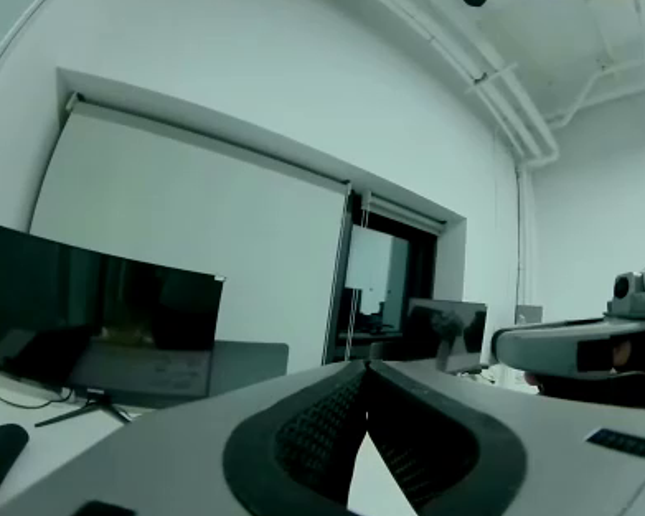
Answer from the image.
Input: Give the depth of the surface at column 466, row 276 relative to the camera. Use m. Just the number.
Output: 1.543
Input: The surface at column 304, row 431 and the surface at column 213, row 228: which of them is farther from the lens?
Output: surface at column 213, row 228
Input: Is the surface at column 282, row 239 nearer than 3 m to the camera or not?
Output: Yes
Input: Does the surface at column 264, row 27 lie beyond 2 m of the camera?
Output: No
